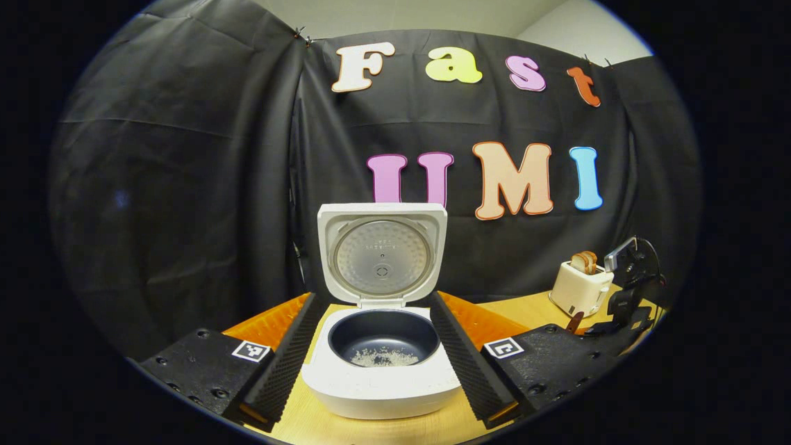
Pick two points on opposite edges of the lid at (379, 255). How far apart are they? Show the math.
True size ≈ 22.5 cm
Edge pixels: (321, 255), (442, 255)
Apparent size = 442 - 321 = 121 px
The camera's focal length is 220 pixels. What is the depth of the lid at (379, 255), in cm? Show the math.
Depth = focal length · true size / apparent size = 220 · 22.5 / 121 = 40.9 cm
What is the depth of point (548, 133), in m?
0.601
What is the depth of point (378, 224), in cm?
38.1
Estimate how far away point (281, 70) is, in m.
0.708
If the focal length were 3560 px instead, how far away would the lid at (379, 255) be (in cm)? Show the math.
Depth = focal length · true size / apparent size = 3560 · 22.5 / 121 = 662.0 cm
